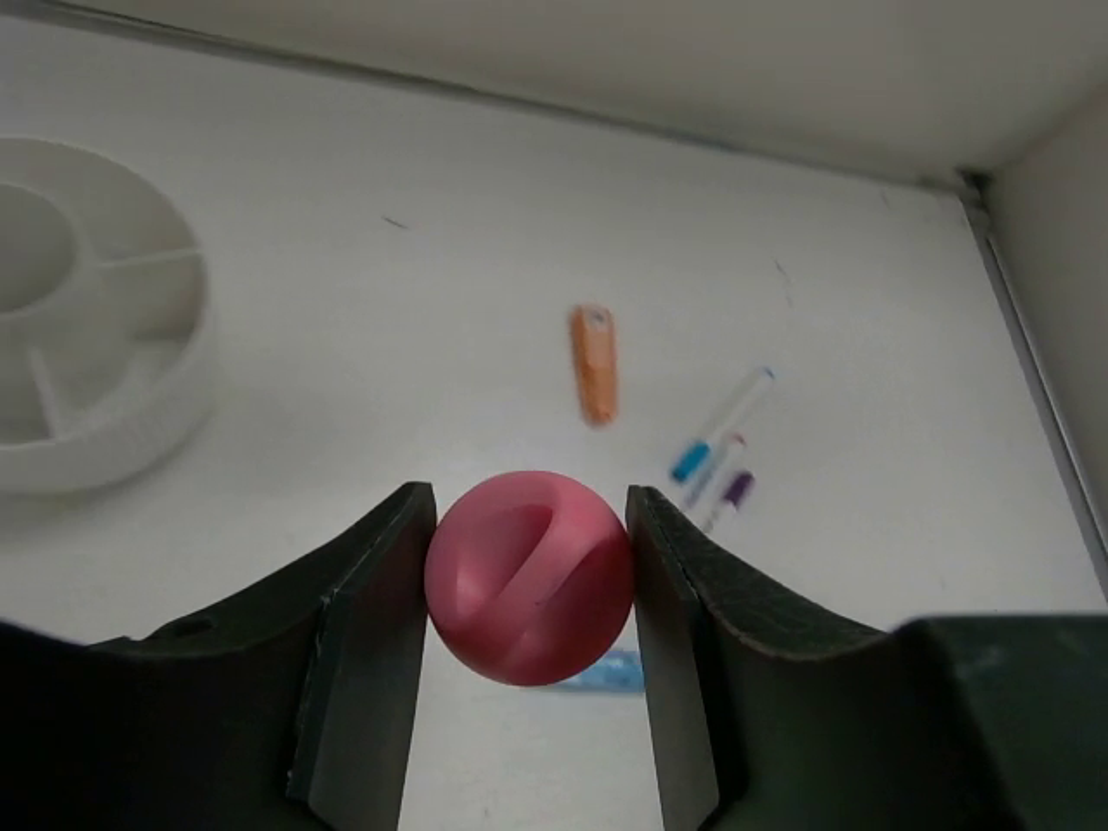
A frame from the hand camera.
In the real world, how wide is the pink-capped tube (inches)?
1.5 in.
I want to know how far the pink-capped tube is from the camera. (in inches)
4.7 in.
